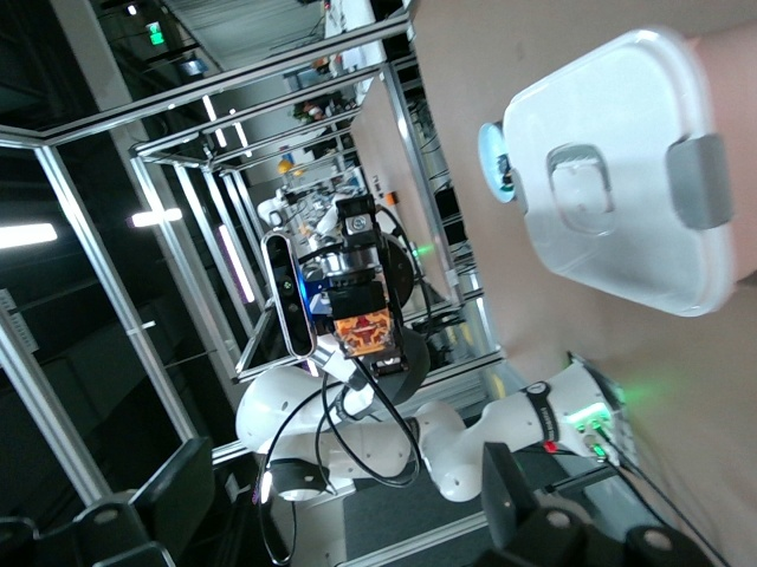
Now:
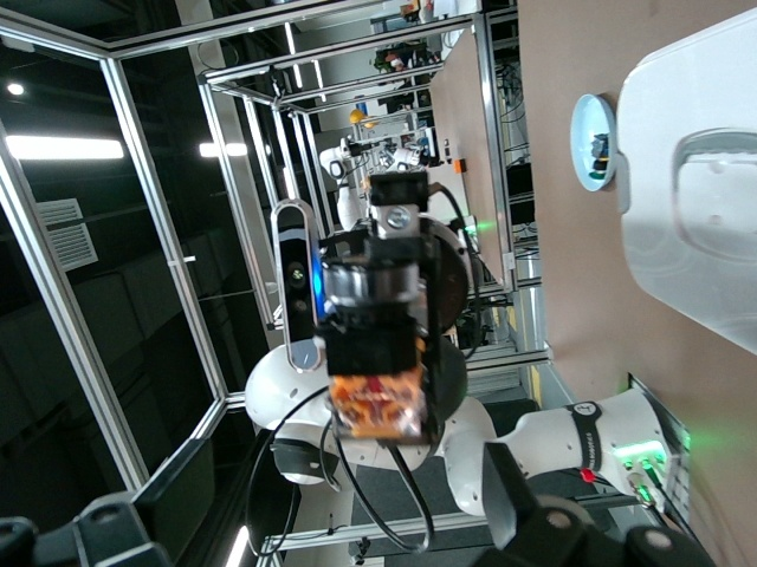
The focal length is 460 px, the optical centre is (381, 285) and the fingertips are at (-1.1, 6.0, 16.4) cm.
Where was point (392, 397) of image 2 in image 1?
[375, 327]
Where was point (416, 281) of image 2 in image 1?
[377, 259]
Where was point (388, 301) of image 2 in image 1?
[363, 269]
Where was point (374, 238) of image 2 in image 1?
[346, 235]
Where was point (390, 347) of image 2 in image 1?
[369, 296]
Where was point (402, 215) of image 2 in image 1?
[361, 221]
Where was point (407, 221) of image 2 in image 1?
[365, 224]
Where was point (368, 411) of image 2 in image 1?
[361, 339]
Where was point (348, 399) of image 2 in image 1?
[348, 333]
